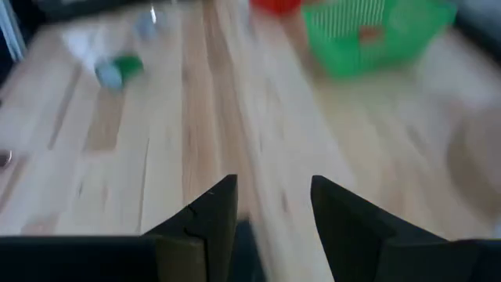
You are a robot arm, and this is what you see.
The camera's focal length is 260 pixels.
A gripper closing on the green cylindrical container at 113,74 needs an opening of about two inches.
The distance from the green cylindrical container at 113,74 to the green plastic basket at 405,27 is seventeen inches.
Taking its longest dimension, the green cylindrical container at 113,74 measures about three inches.
